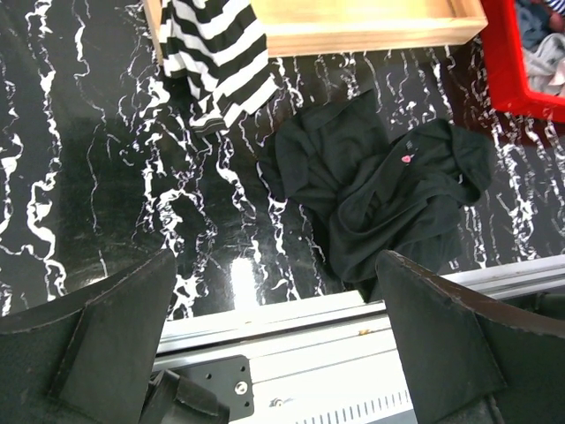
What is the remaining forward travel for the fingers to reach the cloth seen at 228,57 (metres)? 0.364 m
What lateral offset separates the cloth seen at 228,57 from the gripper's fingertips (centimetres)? 7.3 cm left
